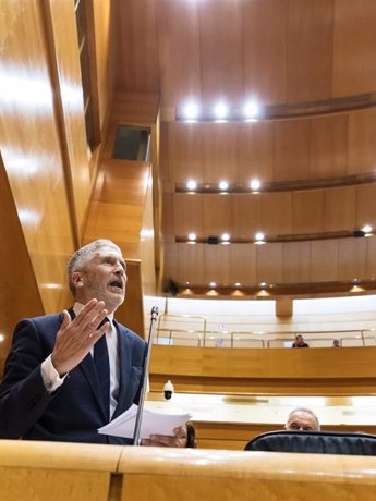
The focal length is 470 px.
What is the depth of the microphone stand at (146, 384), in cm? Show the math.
Opposite edges: (155, 305), (136, 445)
Physical span ≈ 38.9 cm
Apparent span = sqrt((155 - 136)^2 + (445 - 305)^2) = 141 px
Depth = focal length * physical span / apparent span = 470 * 38.9 / 141 = 129.7 cm
